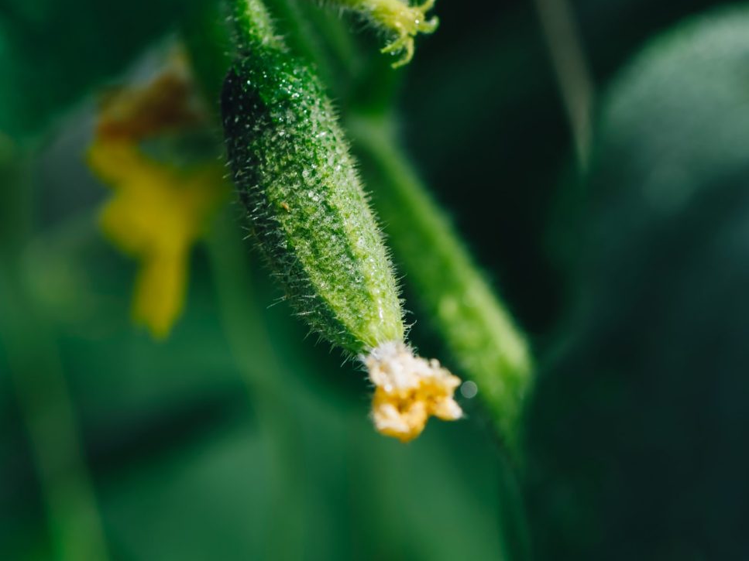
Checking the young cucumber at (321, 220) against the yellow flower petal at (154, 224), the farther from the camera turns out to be the yellow flower petal.
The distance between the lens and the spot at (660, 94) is 10.8 in.
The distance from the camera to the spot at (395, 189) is 9.4 in.
